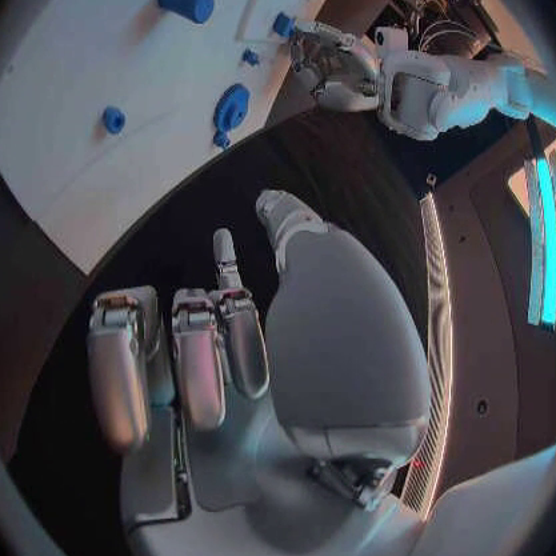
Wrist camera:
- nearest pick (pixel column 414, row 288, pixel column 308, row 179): Pixel column 308, row 179
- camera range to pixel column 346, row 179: 110.6 centimetres
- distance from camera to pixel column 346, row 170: 115.1 centimetres
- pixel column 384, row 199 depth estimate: 132.2 centimetres
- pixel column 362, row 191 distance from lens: 116.3 centimetres
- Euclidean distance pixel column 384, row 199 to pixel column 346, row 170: 46.5 centimetres
